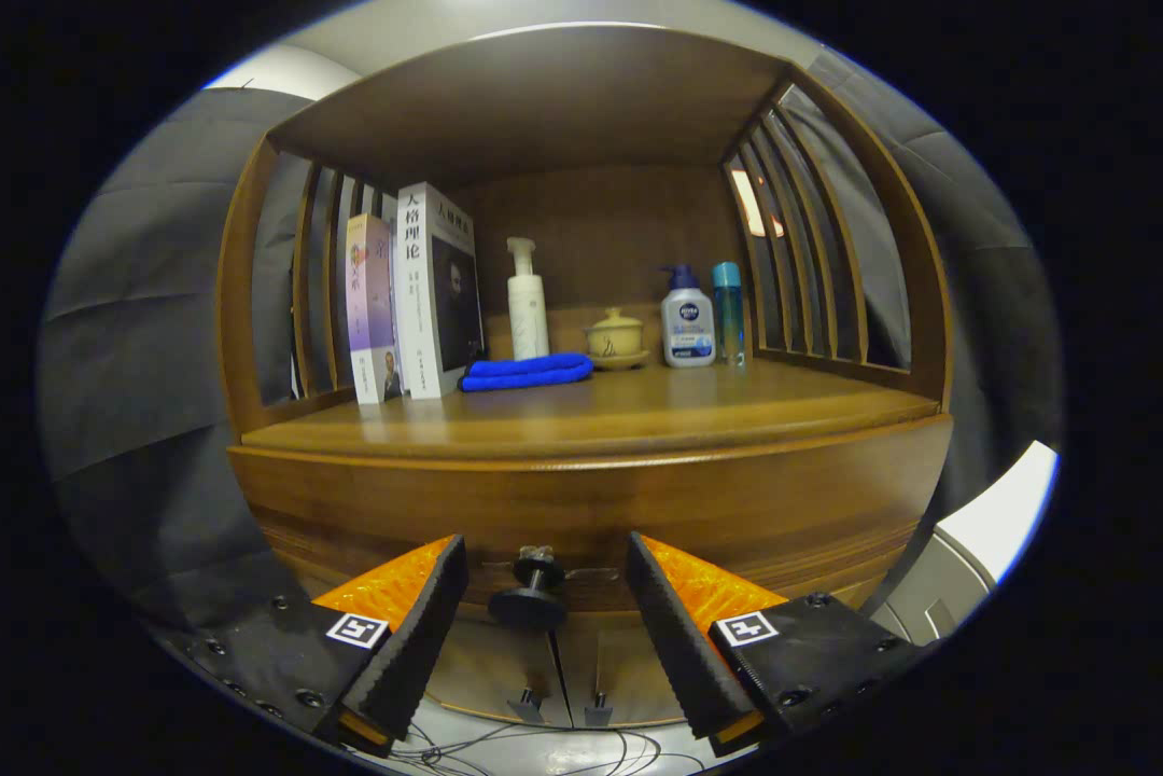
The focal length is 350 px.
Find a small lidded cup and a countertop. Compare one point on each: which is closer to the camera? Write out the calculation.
Small lidded cup: pixel (615, 338), depth ≈ 40.0 cm
Countertop: pixel (611, 415), depth ≈ 20.9 cm
Depths: 20.9 < 40.0
Closer to the camera: countertop
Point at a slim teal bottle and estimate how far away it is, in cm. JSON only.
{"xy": [728, 313], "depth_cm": 38.2}
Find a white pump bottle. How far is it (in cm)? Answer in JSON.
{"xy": [526, 302], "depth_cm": 39.9}
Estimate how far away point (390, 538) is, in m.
0.176
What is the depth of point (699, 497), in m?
0.149
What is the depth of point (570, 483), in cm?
15.5
